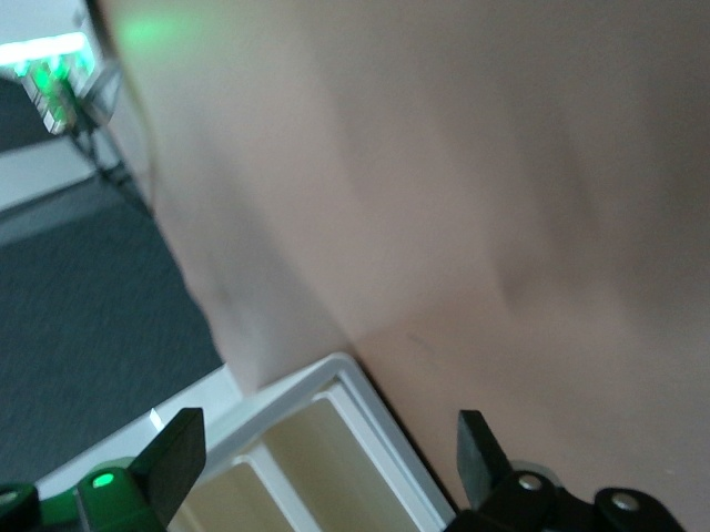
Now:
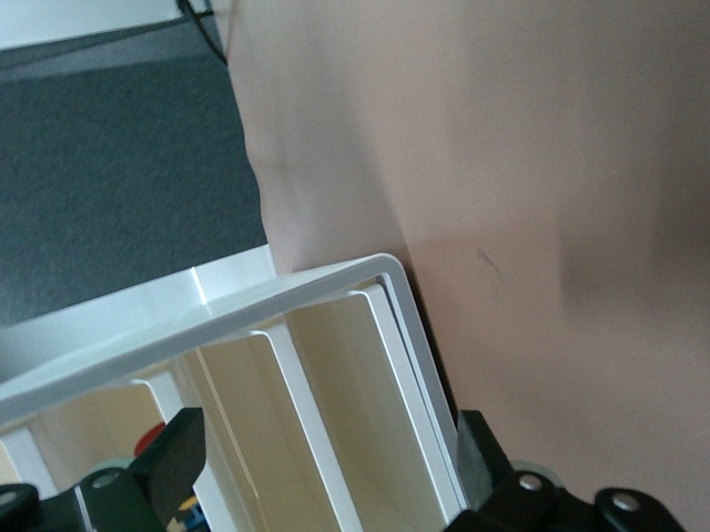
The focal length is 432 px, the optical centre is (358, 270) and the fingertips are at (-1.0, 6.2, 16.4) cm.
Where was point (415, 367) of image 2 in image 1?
[394, 454]
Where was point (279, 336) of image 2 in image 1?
[261, 460]
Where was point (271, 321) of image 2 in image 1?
[249, 446]
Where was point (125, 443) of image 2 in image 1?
out of view
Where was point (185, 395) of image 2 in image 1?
out of view
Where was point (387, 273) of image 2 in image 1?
[343, 369]
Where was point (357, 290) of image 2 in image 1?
[321, 393]
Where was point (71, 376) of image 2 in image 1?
out of view
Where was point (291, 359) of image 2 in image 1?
[279, 482]
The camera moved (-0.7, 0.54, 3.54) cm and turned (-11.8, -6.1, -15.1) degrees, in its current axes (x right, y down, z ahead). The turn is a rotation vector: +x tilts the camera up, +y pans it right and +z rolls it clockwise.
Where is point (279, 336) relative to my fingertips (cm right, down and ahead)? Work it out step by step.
Match in image 1: (261, 460)
Lens distortion: small
Without the rotation = (261, 460) rotated by (11.8, 6.1, 15.1) degrees = (281, 337)
Shift in x = 281 - 279 = 2 px, too small to triangulate
Estimated depth ≈ 24.8 cm
Right of the camera = (x - centre x) × depth / focal length = (279 - 358) × 24.8 / 432 = -4.5 cm
Down from the camera = (y - centre y) × depth / focal length = (336 - 270) × 24.8 / 432 = 3.8 cm
From the fingertips = (right, down, depth) - fingertips = (-4.5, 3.8, 24.8) - (-1.0, 6.2, 16.4) = (-3.5, -2.4, 8.4) cm
Would closing now pinch that exact spot? no
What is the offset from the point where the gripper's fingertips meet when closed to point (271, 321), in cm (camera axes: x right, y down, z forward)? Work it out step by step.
Match in image 1: (249, 446)
Lens distortion: small
Without the rotation = (249, 446) rotated by (11.8, 6.1, 15.1) degrees = (273, 322)
Shift in x = 273 - 271 = 2 px, too small to triangulate
Estimated depth ≈ 24.5 cm
Right of the camera = (x - centre x) × depth / focal length = (271 - 358) × 24.5 / 432 = -4.9 cm
Down from the camera = (y - centre y) × depth / focal length = (321 - 270) × 24.5 / 432 = 2.9 cm
From the fingertips = (right, down, depth) - fingertips = (-4.9, 2.9, 24.5) - (-1.0, 6.2, 16.4) = (-3.9, -3.3, 8.1) cm
Would closing now pinch that exact spot? no
